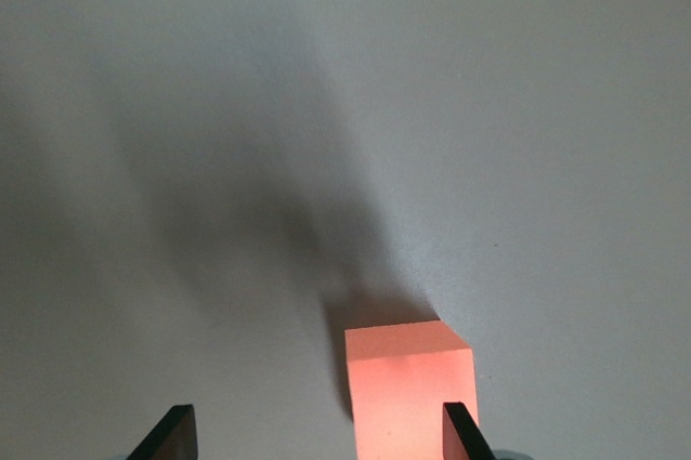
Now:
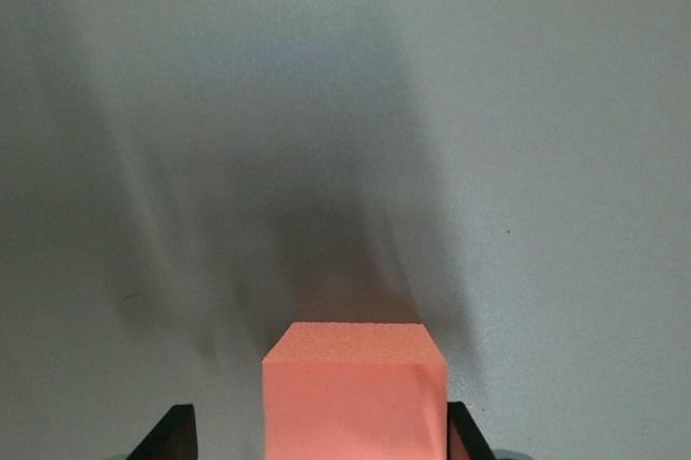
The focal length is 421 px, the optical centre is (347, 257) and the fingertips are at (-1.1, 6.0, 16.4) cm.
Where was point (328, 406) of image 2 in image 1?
[394, 388]
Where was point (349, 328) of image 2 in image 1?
[389, 330]
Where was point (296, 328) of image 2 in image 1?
[350, 334]
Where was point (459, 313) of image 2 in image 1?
[466, 309]
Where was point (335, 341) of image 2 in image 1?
[386, 341]
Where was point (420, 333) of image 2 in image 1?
[443, 328]
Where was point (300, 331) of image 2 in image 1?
[356, 336]
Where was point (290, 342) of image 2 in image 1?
[355, 346]
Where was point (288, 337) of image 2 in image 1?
[350, 342]
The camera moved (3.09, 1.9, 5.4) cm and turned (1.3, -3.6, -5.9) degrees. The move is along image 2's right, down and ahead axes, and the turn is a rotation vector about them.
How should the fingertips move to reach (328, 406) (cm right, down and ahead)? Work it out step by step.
In image 1: (394, 388)
Lens distortion: small
Without the rotation = (394, 388) rotated by (-1.3, 3.6, 5.9) degrees = (407, 405)
Shift in x = 407 - 328 = 79 px
Pixels from centre = 407 - 347 = 60 px
Depth = (focal length × move right - pixels from centre × move ahead) / shift = (421 × 3.09 - 60 × 5.4) / 79 = (1300.89 - 324) / 79 = 976.89 / 79 = 12.4 cm
Right of the camera = (x - centre x) × depth / focal length = (328 - 347) × 12.4 / 421 = -0.6 cm
Down from the camera = (y - centre y) × depth / focal length = (406 - 257) × 12.4 / 421 = 4.4 cm
From the fingertips = (right, down, depth) - fingertips = (-0.6, 4.4, 12.4) - (-1.1, 6.0, 16.4) = (0.5, -1.6, -4.0) cm
Is that point where the fingertips would close? no
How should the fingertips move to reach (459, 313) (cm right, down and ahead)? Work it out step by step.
In image 1: (466, 309)
Lens distortion: small
Without the rotation = (466, 309) rotated by (-1.3, 3.6, 5.9) degrees = (489, 333)
Shift in x = 489 - 459 = 30 px
Pixels from centre = 489 - 347 = 142 px
Depth = (focal length × move right - pixels from centre × move ahead) / shift = (421 × 3.09 - 142 × 5.4) / 30 = (1300.89 - 766.8) / 30 = 534.09 / 30 = 17.8 cm
Right of the camera = (x - centre x) × depth / focal length = (459 - 347) × 17.8 / 421 = 4.7 cm
Down from the camera = (y - centre y) × depth / focal length = (313 - 257) × 17.8 / 421 = 2.4 cm
From the fingertips = (right, down, depth) - fingertips = (4.7, 2.4, 17.8) - (-1.1, 6.0, 16.4) = (5.8, -3.6, 1.4) cm
Is that point where the fingertips would close? no
